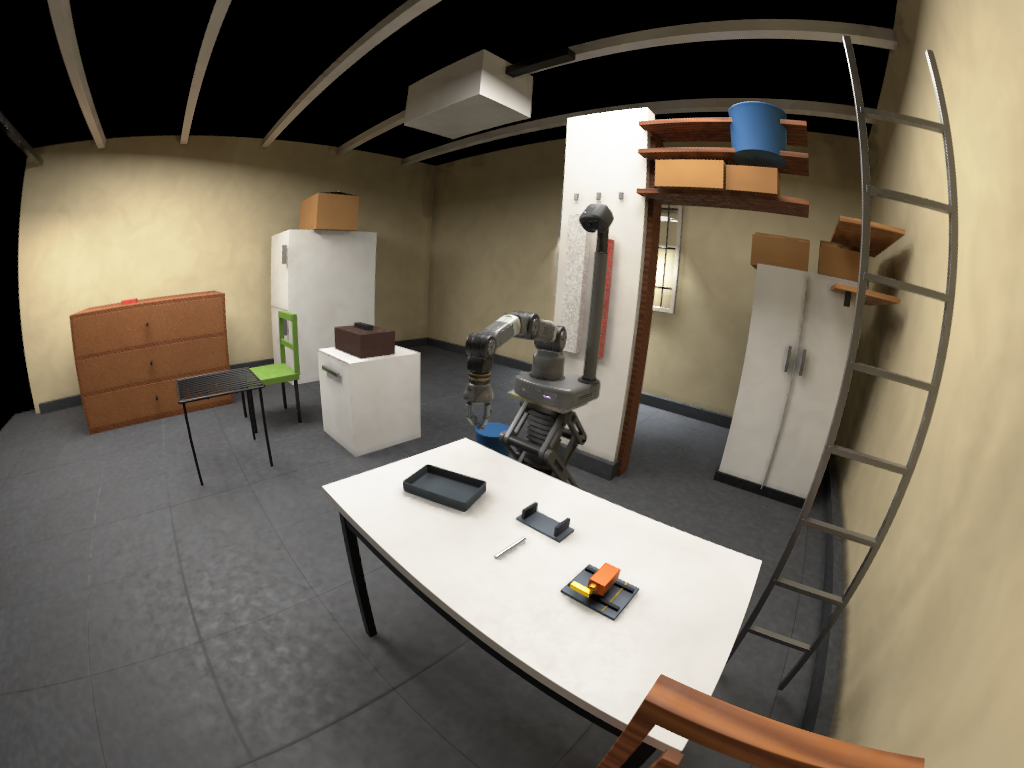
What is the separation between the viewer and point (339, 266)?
14.335 ft

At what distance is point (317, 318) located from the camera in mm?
4324

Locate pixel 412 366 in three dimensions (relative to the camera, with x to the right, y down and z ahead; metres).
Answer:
(-0.773, -0.136, 2.994)

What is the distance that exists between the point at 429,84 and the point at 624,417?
3199mm

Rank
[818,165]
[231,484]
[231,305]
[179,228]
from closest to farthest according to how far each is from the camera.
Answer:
[231,484]
[818,165]
[179,228]
[231,305]

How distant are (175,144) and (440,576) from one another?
19.112 feet

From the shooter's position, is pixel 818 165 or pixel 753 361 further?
pixel 818 165

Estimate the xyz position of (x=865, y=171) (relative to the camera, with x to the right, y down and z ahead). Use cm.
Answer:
(92.7, -55.7, 62.4)

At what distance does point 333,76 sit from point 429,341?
16.040 feet

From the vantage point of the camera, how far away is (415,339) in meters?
6.803

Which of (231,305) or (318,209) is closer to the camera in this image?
(318,209)

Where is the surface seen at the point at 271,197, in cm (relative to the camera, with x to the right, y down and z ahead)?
(-333.4, -258.6, 432.7)

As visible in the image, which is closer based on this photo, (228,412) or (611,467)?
(611,467)

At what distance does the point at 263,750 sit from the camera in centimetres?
68.0

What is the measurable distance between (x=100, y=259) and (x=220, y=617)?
477.2 cm

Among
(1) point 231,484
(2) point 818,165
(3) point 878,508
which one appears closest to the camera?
(3) point 878,508

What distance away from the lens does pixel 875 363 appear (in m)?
2.034

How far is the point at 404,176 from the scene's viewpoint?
5832 mm

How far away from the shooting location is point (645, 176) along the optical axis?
7.123 ft

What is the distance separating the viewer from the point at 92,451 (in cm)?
200.9

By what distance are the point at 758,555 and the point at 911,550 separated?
3.631 ft

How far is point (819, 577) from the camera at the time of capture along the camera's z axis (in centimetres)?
155.6

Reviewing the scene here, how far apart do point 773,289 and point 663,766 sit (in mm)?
2745
